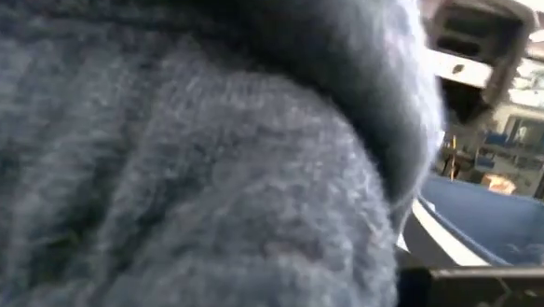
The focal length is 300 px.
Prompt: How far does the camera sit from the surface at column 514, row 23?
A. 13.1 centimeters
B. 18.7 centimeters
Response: A.

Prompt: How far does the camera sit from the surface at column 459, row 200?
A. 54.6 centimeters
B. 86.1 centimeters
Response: A.

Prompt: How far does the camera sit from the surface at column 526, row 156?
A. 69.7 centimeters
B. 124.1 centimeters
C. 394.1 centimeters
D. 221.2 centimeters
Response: C.

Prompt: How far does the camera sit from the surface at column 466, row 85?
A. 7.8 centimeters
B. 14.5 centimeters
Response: B.

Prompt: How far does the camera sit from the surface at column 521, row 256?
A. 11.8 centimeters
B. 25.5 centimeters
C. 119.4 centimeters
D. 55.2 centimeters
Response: D.

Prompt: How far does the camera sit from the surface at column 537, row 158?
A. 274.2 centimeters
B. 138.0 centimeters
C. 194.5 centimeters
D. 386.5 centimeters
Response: D.

